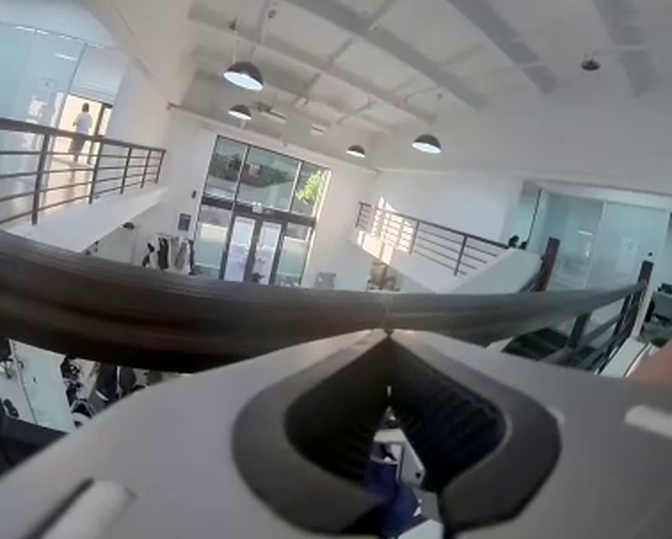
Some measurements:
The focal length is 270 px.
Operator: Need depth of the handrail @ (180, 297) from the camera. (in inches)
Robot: The handrail @ (180, 297) sits about 7.5 in away.
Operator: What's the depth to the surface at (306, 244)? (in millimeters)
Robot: Looks like 7761 mm.
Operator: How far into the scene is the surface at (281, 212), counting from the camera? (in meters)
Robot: 7.234 m from the camera.
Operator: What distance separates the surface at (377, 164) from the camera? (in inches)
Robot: The camera is 263.4 in from the surface at (377, 164).
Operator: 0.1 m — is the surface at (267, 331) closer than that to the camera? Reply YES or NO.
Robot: NO
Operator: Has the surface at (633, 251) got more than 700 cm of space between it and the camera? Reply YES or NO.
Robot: NO
